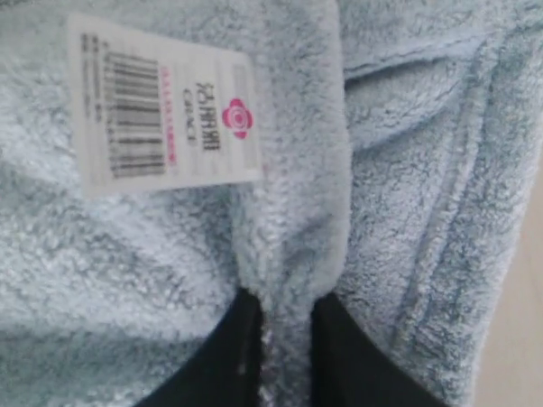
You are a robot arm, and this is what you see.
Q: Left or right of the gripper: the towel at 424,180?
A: Right
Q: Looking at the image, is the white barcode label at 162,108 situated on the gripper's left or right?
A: Left
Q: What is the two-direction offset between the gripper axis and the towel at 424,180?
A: Right by 1.5 inches, then up by 1.3 inches
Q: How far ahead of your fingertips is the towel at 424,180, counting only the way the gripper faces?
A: 0.6 inches
